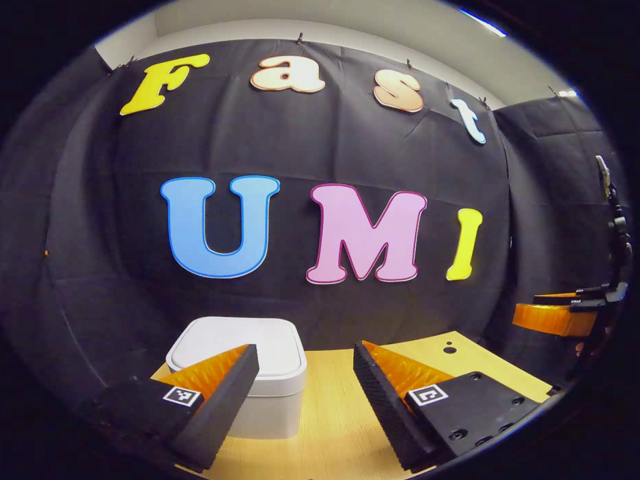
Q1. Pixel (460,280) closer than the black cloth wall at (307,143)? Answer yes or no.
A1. no

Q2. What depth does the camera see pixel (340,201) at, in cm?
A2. Pixel (340,201) has a depth from the camera of 60.0 cm.

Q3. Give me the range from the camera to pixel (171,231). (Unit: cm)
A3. The distance from the camera to pixel (171,231) is 51.9 cm.

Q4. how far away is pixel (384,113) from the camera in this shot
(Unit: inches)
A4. Pixel (384,113) appears at a camera distance of 22.9 in.

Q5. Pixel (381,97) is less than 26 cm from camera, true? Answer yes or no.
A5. no

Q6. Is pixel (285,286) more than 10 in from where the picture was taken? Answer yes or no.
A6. yes

